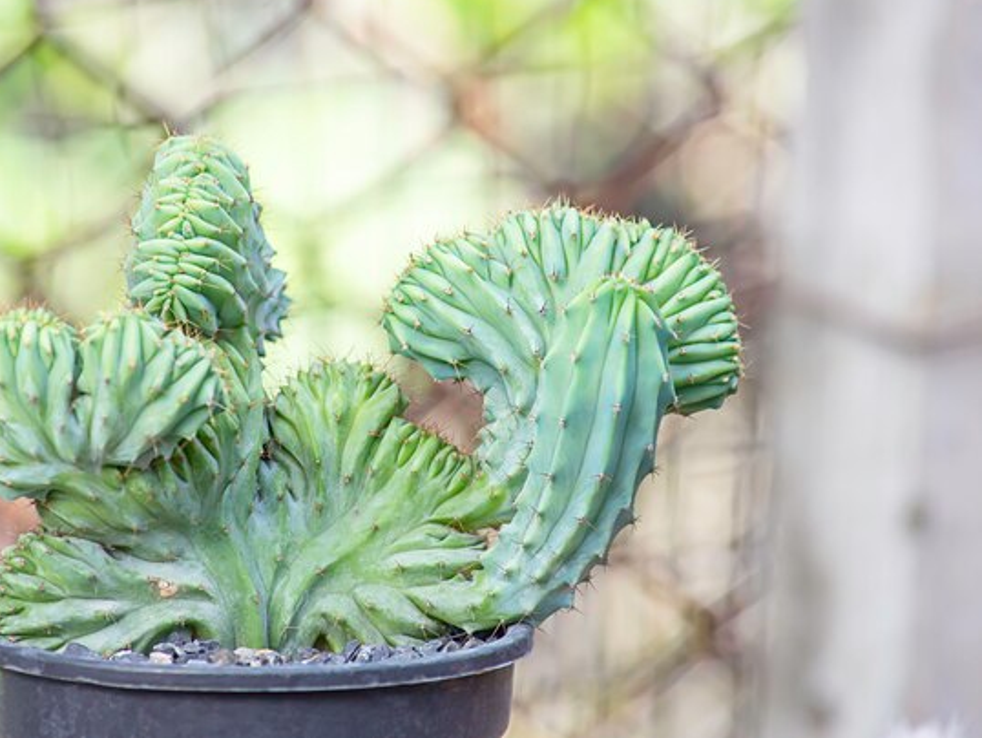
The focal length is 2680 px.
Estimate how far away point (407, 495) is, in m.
0.635
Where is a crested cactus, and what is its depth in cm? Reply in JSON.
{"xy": [336, 433], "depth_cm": 64.1}
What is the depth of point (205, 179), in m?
0.634
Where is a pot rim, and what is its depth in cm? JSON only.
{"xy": [230, 674], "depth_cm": 57.9}
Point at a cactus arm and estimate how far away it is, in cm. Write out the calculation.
Pixel: (563, 382)
Opposite edges: (515, 620), (595, 218)
Size in pixels = sqrt((595 - 515)^2 + (620 - 218)^2) = 410 px
Physical size: about 9.6 cm
Distance = focal length * physical size / size in pixels = 2680 * 9.6 / 410 = 62.8 cm
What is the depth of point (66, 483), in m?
0.596
